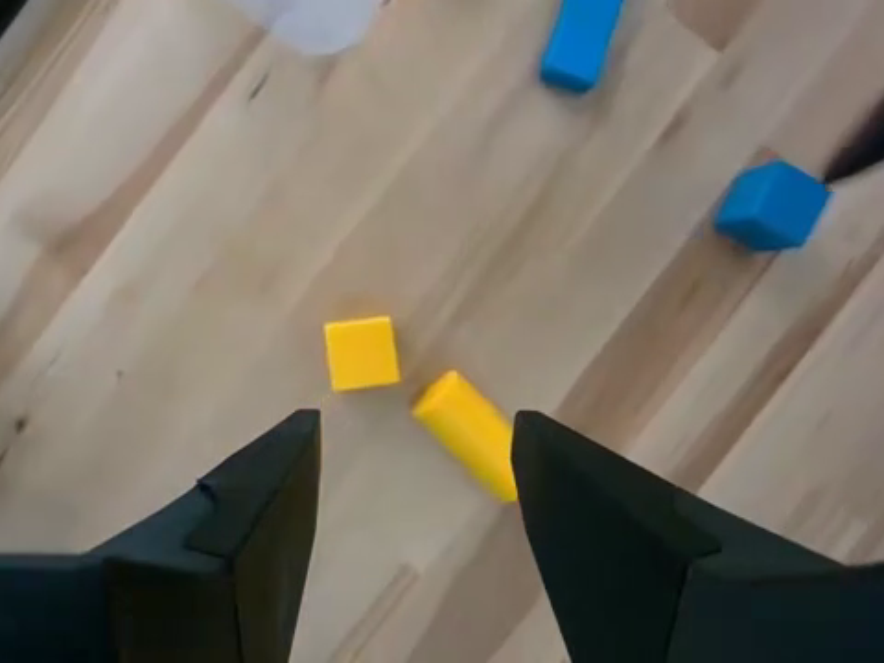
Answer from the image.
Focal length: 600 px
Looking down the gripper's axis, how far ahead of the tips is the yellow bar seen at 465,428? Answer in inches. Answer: 5.8
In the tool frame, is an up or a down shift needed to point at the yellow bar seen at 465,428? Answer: down
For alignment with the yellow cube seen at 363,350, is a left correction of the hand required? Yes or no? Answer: Yes
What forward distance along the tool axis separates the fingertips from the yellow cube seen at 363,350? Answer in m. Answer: 0.150
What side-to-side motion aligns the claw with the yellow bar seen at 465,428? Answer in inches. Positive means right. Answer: 1.3
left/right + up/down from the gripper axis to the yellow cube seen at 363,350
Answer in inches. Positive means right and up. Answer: (-0.6, -1.6)
